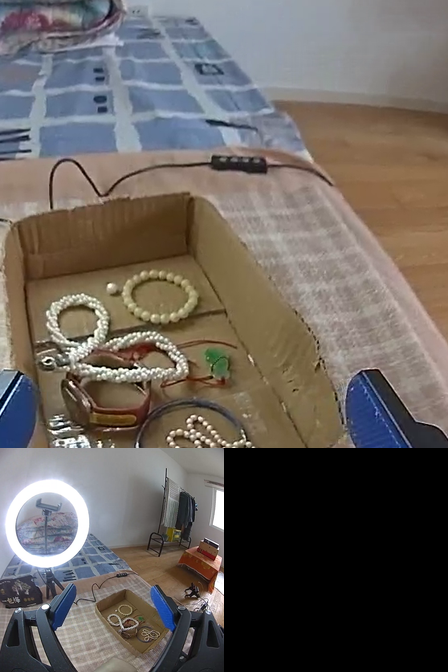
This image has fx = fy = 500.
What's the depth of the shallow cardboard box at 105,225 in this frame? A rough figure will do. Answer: 41 centimetres
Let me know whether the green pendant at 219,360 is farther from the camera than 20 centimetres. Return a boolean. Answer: true
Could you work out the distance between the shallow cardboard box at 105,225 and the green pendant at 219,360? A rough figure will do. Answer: 15 centimetres
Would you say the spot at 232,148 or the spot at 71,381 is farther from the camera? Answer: the spot at 232,148
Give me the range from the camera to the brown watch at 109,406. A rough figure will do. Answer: 30 centimetres
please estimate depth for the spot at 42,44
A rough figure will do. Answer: 105 centimetres
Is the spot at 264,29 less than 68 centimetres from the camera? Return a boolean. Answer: false
